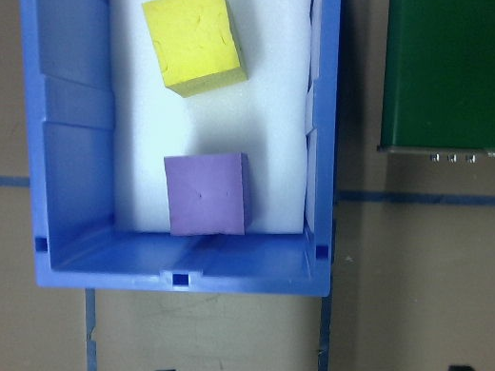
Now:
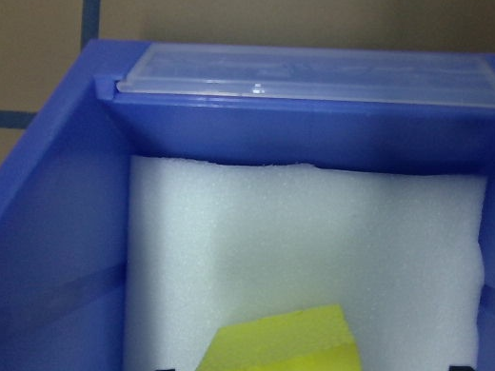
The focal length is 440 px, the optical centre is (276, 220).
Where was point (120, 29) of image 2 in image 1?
out of view
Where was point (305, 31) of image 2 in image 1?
out of view
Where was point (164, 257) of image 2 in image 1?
out of view
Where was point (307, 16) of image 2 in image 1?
out of view
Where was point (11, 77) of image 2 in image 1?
out of view
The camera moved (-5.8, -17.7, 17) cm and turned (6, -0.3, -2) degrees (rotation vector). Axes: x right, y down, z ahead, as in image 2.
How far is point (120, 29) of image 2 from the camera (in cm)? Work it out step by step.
Same point in image 1: out of view, so can't triangulate
Depth ≈ 24.3 cm
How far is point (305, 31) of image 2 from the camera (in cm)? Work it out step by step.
Same point in image 1: out of view, so can't triangulate
Depth ≈ 23.7 cm
